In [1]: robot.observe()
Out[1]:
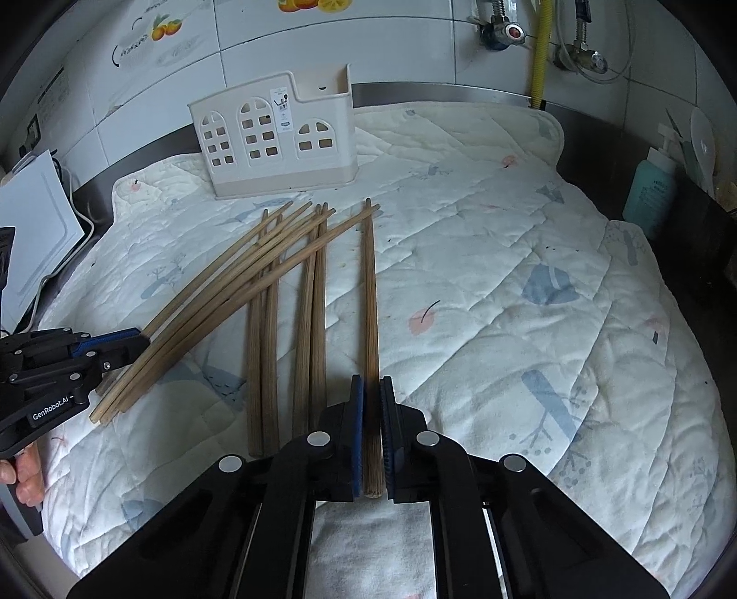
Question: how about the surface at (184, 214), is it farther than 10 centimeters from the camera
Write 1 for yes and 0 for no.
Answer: 1

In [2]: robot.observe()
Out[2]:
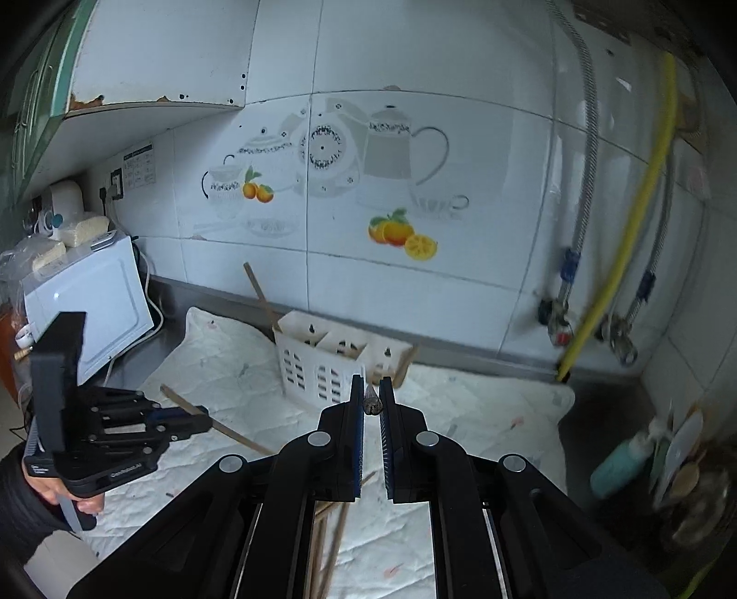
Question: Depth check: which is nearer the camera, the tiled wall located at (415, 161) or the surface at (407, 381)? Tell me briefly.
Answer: Looks like the tiled wall located at (415, 161).

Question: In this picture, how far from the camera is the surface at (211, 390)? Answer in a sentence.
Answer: It's roughly 44.2 centimeters from the lens.

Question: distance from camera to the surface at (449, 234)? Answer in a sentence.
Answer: Its depth is about 36.0 centimeters.

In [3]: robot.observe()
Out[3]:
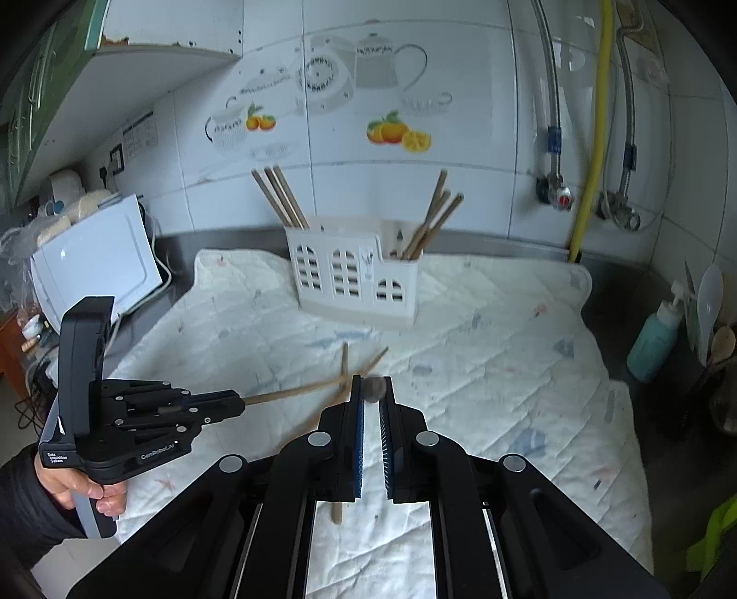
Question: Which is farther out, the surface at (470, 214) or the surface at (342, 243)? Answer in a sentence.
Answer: That would be the surface at (470, 214).

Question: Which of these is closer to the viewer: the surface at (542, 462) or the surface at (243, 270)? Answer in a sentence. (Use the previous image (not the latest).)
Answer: It's the surface at (542, 462).

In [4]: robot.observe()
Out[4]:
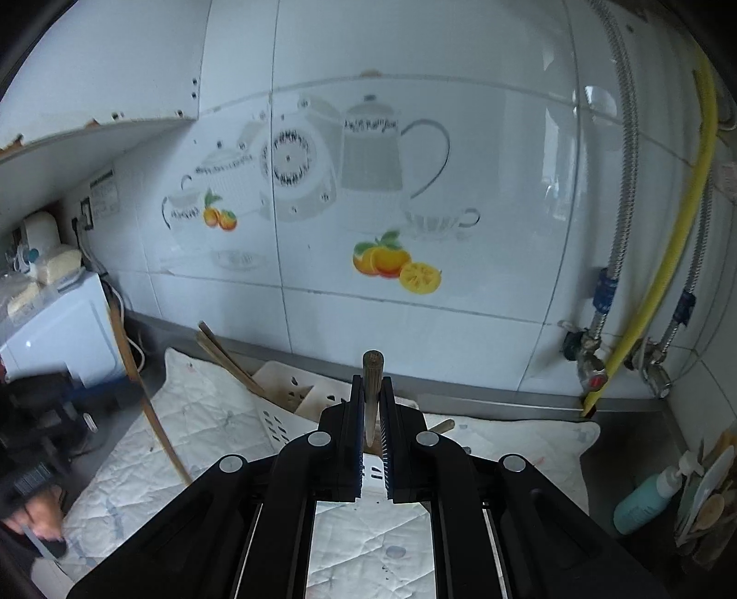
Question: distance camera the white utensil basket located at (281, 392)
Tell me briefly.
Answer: 35.1 centimeters.

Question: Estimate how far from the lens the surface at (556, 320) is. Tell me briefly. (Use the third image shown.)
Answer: Looks like 39.7 centimeters.

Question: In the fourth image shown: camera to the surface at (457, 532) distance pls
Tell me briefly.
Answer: Approximately 4.6 centimeters.

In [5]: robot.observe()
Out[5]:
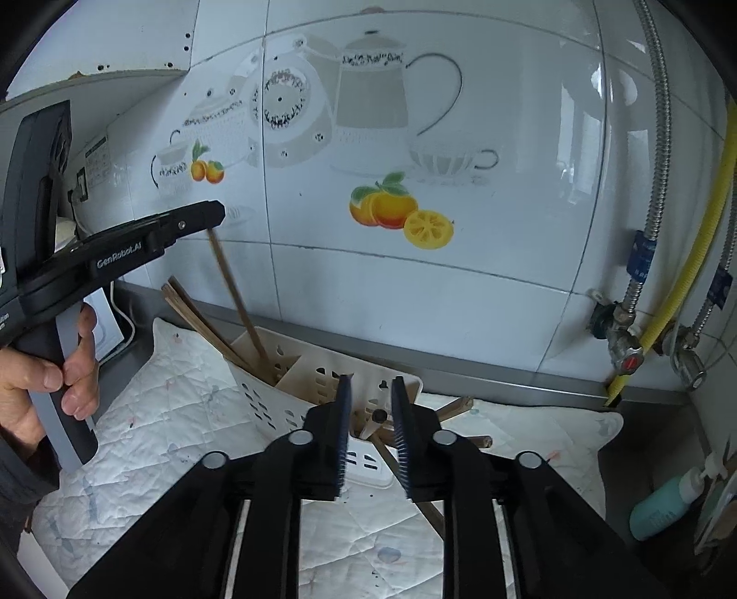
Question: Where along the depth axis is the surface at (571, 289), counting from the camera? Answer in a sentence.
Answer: Its depth is about 22.8 centimeters.

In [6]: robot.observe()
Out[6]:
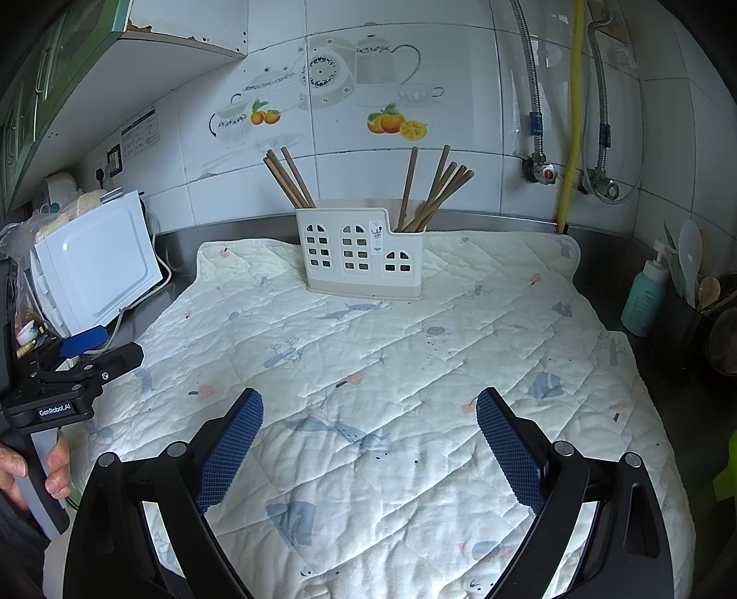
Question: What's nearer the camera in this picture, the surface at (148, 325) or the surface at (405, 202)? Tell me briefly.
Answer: Going with the surface at (405, 202).

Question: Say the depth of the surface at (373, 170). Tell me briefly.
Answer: Around 44.9 centimeters.

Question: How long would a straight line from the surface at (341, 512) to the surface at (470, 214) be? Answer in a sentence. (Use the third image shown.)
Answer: My estimate is 43.1 centimeters.

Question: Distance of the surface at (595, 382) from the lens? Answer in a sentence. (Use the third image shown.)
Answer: I'd say 27.7 centimeters.

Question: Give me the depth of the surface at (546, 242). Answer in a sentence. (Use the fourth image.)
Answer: The camera is 24.4 centimeters from the surface at (546, 242).

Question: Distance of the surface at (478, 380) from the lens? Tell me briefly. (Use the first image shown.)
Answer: 12.5 centimeters.

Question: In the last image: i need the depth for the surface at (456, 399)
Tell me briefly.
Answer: Roughly 26.2 centimeters from the viewpoint.

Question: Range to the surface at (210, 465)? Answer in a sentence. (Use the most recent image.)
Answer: I'd estimate 6.6 centimeters.

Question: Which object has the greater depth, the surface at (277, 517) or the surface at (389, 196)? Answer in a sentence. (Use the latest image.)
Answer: The farther one is the surface at (389, 196).

